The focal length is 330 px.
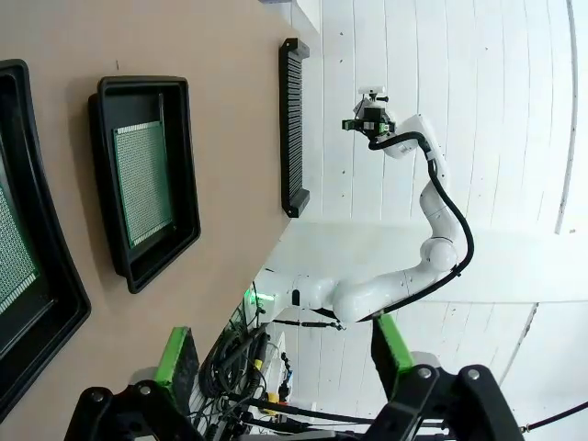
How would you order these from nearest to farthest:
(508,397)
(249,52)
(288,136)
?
(249,52) → (288,136) → (508,397)

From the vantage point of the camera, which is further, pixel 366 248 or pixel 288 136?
pixel 366 248

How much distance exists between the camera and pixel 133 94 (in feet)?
0.932

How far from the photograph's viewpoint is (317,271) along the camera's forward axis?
2269mm

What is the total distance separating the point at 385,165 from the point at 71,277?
1966 millimetres

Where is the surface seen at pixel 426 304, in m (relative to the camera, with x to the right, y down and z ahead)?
(0.975, 0.581, 2.243)

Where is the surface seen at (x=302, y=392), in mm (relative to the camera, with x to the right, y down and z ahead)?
(93, 1597, 2888)

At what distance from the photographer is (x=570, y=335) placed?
1.977m

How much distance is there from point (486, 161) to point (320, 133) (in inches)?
42.33

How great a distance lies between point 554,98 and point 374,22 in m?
1.257

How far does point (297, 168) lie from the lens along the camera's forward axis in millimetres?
979

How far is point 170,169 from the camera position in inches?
14.21

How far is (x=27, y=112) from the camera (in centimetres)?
14.3

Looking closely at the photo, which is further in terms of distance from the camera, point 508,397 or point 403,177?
point 508,397

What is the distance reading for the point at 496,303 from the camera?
2.087 m

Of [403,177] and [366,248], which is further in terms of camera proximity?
[366,248]

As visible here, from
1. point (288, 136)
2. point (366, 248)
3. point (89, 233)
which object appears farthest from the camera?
point (366, 248)

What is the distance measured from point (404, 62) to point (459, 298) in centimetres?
161.9

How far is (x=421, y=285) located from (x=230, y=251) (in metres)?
0.651

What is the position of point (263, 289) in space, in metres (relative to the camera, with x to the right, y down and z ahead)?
(-0.098, 0.213, 1.075)

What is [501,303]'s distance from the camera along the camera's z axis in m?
2.042

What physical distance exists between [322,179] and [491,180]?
43.85 inches

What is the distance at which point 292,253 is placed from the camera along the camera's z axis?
2277 mm
